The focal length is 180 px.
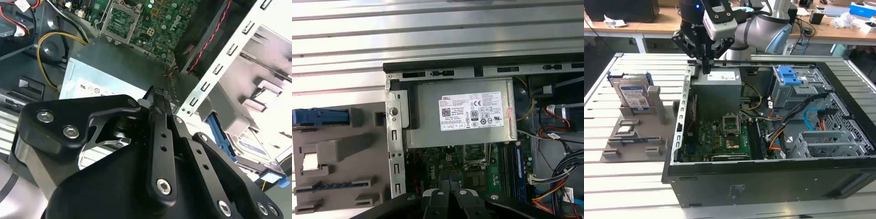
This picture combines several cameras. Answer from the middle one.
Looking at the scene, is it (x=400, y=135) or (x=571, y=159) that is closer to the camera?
(x=400, y=135)

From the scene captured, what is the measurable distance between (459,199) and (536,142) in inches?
12.78

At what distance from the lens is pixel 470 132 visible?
0.219 m

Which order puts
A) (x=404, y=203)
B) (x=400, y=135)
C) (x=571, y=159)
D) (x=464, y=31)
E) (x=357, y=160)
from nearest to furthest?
(x=404, y=203)
(x=400, y=135)
(x=571, y=159)
(x=357, y=160)
(x=464, y=31)

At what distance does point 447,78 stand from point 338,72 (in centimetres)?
28.1

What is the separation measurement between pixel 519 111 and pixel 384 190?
0.319 metres

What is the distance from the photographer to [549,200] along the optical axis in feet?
1.049

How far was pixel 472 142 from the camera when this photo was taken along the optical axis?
0.219 metres

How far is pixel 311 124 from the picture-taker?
23.3 centimetres

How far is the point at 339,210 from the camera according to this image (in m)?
0.366

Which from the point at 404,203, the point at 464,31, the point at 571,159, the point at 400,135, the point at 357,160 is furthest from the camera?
the point at 464,31

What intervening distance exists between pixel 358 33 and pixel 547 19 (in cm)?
41.4

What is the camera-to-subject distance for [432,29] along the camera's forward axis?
15.27 inches

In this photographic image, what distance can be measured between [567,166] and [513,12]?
327mm

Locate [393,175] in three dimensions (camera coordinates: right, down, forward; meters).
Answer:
(-0.048, 0.071, 0.201)

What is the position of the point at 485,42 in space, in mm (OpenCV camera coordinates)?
(105, -150, 389)

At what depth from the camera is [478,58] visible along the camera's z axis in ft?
0.693

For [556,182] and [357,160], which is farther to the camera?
[357,160]

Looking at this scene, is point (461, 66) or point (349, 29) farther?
point (349, 29)

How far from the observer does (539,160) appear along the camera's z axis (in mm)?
377

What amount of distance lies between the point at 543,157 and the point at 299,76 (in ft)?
1.775

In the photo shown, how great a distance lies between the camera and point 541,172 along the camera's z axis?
0.377m

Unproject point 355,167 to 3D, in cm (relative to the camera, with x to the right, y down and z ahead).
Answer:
(-16.5, 11.4, 36.4)
